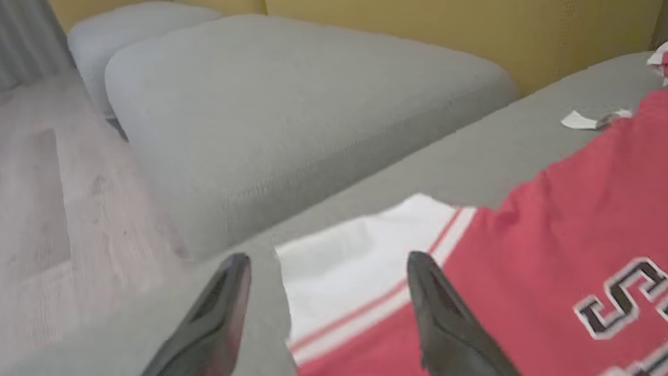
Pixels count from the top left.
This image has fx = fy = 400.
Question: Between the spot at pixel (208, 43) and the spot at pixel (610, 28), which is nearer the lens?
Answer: The spot at pixel (610, 28) is nearer the lens.

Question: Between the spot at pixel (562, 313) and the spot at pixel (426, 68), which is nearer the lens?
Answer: The spot at pixel (562, 313) is nearer the lens.

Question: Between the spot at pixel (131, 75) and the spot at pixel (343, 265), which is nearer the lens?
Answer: The spot at pixel (343, 265) is nearer the lens.

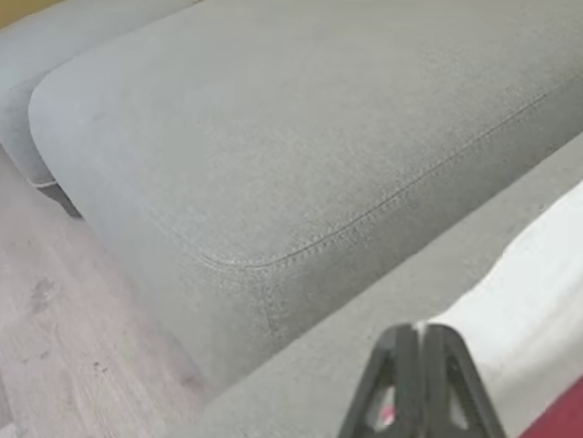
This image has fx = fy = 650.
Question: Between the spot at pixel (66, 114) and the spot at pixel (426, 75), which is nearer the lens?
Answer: The spot at pixel (426, 75) is nearer the lens.

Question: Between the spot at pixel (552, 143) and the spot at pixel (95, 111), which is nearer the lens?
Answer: The spot at pixel (552, 143) is nearer the lens.

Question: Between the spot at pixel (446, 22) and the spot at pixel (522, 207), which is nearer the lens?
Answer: The spot at pixel (522, 207) is nearer the lens.

